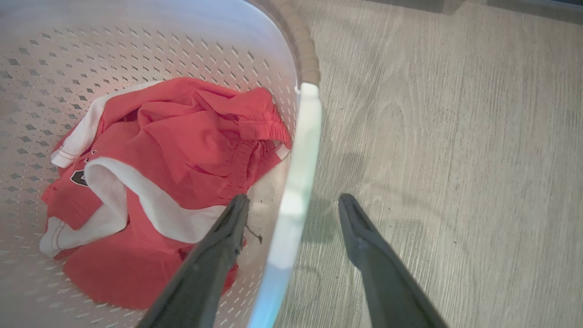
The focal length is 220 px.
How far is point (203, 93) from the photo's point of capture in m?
0.200

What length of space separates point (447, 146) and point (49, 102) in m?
0.401

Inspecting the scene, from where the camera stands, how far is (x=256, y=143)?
0.700 feet

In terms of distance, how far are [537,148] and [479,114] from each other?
0.236 ft

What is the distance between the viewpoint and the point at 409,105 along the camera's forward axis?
25.4cm

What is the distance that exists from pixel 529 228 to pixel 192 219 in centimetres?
33.3

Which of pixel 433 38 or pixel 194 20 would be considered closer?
pixel 194 20

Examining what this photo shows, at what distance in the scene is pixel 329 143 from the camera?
0.256 metres

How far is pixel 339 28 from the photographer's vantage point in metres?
0.275

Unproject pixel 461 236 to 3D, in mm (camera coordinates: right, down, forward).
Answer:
(179, 77, 228)

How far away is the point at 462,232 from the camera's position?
8.99 inches

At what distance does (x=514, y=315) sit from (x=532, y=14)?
0.350m

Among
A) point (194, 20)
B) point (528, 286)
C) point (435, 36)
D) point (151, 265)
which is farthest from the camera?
point (435, 36)

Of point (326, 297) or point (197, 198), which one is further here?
point (326, 297)

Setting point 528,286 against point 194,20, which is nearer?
point 194,20

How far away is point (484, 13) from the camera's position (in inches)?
10.29

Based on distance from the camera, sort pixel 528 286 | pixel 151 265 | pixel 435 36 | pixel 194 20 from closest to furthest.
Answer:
pixel 194 20 → pixel 151 265 → pixel 528 286 → pixel 435 36

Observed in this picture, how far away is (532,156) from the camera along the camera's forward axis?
23.2 centimetres

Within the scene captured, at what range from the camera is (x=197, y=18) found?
13.7cm

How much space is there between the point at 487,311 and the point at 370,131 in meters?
0.220

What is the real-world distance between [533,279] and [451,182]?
12.8cm

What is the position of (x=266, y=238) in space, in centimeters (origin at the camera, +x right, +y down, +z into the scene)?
(-2.3, 7.5, 22.1)

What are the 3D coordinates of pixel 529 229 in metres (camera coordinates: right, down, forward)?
(0.252, 0.070, 0.222)
